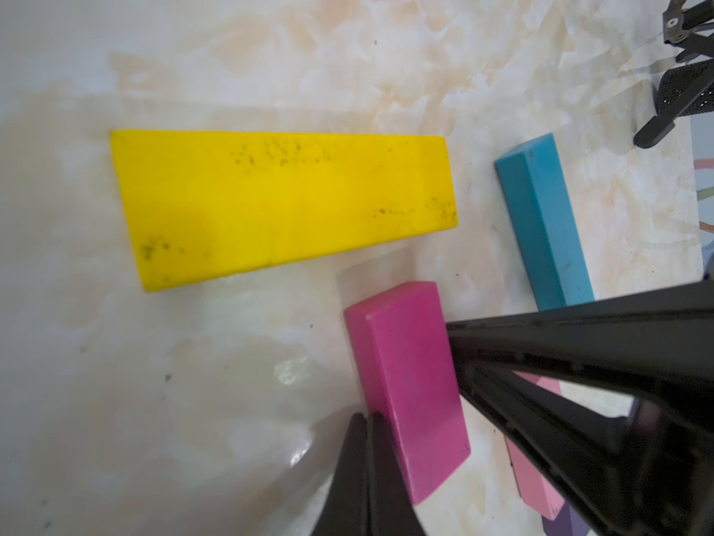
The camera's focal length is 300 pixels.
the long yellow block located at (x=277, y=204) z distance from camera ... 7.0 cm.
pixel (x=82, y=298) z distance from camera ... 6.5 cm.
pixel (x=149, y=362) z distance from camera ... 7.1 cm.
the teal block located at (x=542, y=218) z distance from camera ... 13.0 cm.
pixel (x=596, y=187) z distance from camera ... 19.1 cm.
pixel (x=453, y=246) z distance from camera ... 12.2 cm.
